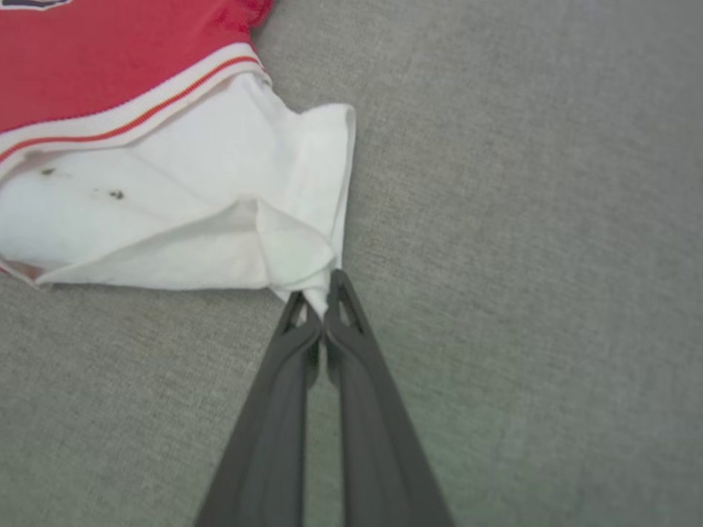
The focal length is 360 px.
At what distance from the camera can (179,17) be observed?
0.145 m

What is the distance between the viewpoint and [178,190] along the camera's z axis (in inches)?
4.83

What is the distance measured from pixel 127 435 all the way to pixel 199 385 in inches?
1.17

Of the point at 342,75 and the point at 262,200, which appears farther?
the point at 342,75

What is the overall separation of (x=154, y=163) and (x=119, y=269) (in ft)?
0.137

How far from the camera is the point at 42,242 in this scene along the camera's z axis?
11.1 centimetres

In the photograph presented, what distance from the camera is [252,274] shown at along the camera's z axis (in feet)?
0.383

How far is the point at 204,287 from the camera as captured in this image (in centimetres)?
12.0

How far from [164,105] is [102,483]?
14.0cm

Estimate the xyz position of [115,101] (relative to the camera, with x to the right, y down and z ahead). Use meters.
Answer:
(-0.093, -0.064, 0.131)

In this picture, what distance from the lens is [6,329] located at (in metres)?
0.122

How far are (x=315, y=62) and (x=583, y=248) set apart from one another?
0.140 meters

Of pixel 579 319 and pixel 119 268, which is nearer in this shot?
pixel 119 268

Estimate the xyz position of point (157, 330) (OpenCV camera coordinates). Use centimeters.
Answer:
(-7.2, 2.5, 12.6)

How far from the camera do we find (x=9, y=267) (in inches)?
4.69

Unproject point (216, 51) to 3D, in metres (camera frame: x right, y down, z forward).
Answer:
(-0.055, -0.086, 0.139)

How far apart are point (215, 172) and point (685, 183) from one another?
205 millimetres

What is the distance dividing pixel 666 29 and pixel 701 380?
193 millimetres

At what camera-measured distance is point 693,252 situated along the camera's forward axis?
0.159m

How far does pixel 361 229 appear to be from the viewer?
0.143m

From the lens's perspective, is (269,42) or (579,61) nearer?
(269,42)

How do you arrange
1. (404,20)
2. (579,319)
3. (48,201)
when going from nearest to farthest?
(48,201)
(579,319)
(404,20)

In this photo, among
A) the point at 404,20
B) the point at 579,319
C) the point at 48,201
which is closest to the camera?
the point at 48,201
